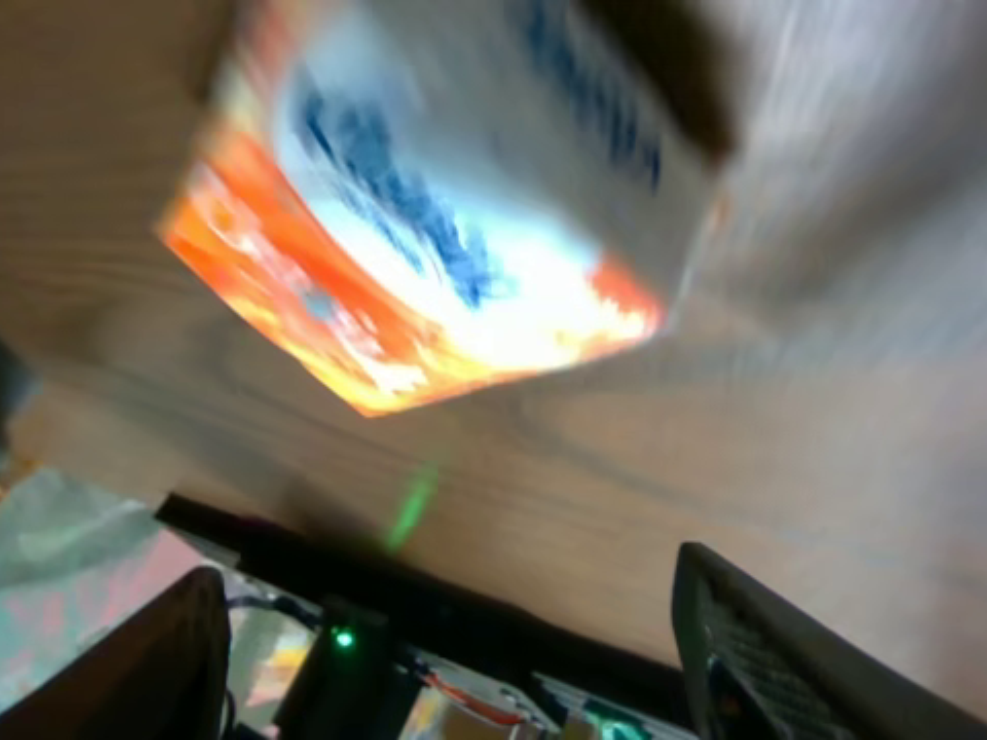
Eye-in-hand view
Is the fingertip distance to the packet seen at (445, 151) shorter than 150 mm? Format: JSON
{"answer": true}
